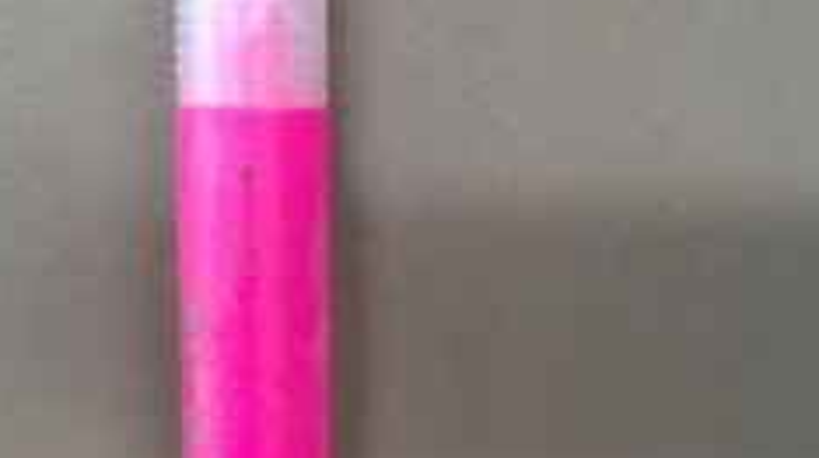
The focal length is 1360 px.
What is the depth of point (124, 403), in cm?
15.3
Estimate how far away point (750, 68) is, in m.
0.142
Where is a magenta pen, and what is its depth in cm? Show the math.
Position in the image: (253, 372)
Endpoints: (178, 356), (329, 356)
Size in pixels = 329 − 178 = 151 px
True size ≈ 1.5 cm
Depth = focal length × true size / size in pixels = 1360 × 1.5 / 151 = 13.5 cm
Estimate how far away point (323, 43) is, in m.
0.135
